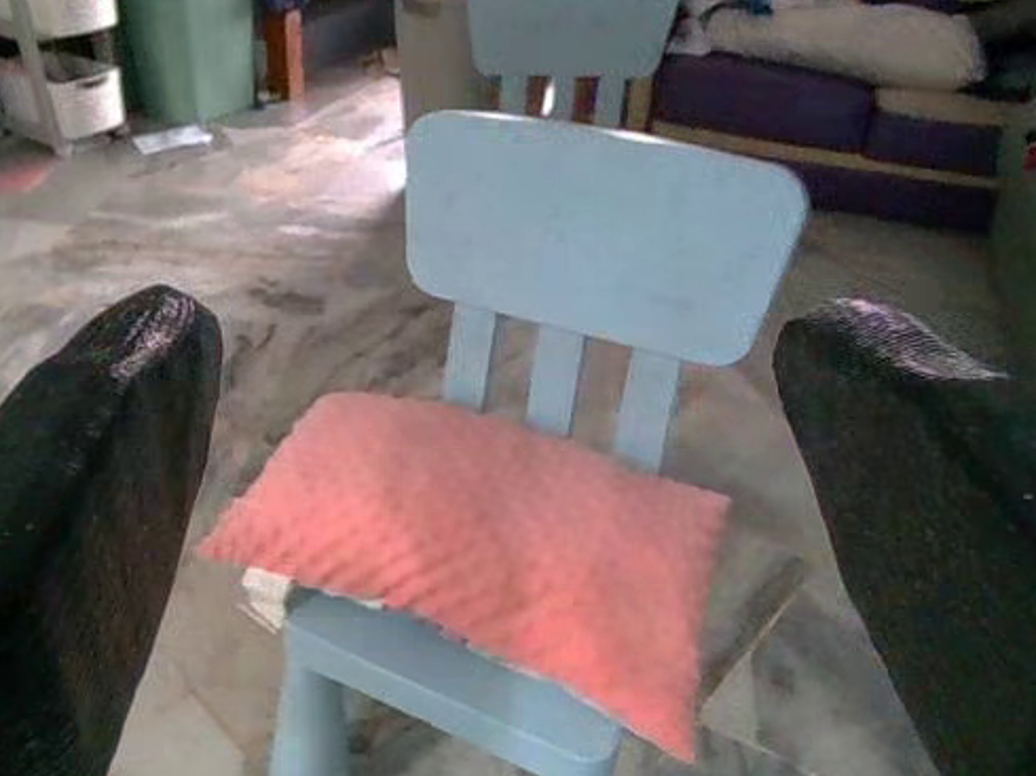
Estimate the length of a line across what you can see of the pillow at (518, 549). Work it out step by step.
True size ≈ 39.6 cm
Edges: (280, 448), (700, 627)
Apparent size = √((700 - 280)² + (627 - 448)²) = 457 px
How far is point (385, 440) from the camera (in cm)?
80.2
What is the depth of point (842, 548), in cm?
9.0
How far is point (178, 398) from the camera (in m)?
0.089
